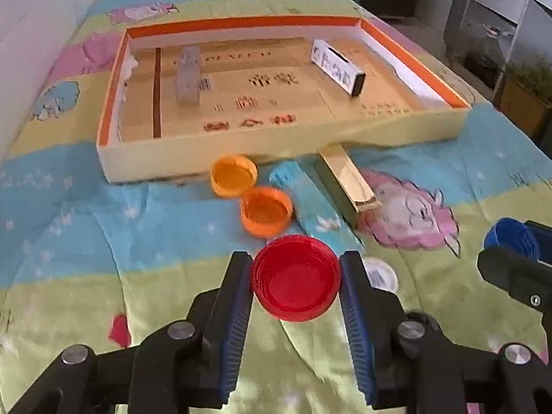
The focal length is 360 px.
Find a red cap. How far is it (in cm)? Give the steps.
Position in the image: (293, 273)
Edges: (295, 234), (295, 321)
Span in the image = 321 - 234 = 87 px
True span ≈ 3.1 cm
Distance = focal length · true span / span in the image = 360 · 3.1 / 87 = 12.8 cm
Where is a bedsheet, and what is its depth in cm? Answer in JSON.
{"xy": [80, 260], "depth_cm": 17.5}
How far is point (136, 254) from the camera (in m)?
0.185
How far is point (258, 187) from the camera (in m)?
0.234
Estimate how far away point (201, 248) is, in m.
0.194
